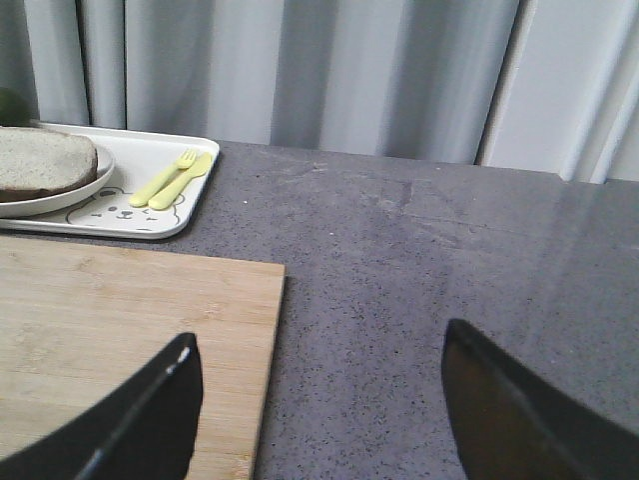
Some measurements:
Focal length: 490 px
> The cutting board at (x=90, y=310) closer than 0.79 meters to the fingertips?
Yep.
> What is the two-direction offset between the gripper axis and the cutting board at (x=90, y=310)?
0.180 meters to the left, 0.123 meters down.
